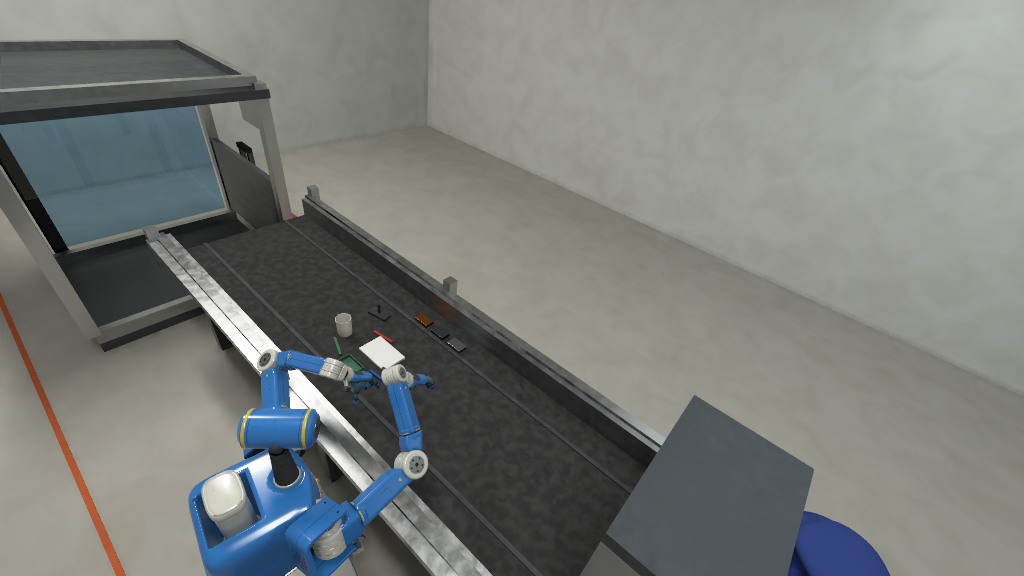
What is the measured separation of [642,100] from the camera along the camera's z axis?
529.5cm

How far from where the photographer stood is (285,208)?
3.577 meters

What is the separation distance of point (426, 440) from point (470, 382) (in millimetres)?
399

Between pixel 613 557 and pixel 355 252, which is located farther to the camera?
pixel 355 252

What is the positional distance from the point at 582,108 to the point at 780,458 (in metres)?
5.414

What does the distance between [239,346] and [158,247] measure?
1094mm

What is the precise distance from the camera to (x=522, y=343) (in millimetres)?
2308

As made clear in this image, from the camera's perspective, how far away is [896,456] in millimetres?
3319

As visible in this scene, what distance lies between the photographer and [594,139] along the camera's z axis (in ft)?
19.423

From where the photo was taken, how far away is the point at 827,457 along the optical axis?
3.222m

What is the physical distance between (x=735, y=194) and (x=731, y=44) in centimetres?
159.7

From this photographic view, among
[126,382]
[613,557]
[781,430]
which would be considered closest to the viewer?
[613,557]

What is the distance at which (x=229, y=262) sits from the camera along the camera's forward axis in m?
2.760

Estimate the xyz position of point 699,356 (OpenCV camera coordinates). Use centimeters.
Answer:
(173.2, 63.3, 392.5)

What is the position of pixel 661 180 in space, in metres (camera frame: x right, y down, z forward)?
(1.949, -1.402, 5.542)

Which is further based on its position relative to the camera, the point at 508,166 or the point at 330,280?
the point at 508,166

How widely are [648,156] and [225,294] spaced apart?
494.6 centimetres

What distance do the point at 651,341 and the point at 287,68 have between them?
228.42 inches

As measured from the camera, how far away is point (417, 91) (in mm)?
7468

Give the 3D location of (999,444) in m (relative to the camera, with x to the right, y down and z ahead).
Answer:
(4.089, 1.313, 3.565)

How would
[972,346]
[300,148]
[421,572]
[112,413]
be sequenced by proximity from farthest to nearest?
[300,148] > [972,346] > [112,413] > [421,572]

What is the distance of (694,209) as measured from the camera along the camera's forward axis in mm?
5416

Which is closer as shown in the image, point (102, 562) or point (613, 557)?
point (613, 557)
